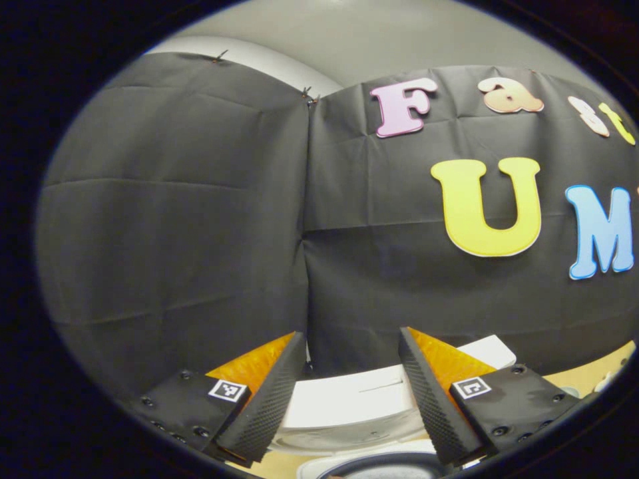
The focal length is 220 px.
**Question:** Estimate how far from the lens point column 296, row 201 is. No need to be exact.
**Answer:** 885 mm

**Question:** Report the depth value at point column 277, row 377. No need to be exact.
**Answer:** 87 mm

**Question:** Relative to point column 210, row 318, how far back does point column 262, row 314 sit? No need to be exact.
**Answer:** 135 mm

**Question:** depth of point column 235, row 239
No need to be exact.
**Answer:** 684 mm

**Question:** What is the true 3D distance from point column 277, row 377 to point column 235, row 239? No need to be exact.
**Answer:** 656 mm

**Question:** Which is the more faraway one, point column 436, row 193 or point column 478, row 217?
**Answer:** point column 436, row 193

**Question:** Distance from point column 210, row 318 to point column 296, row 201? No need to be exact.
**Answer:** 615 mm

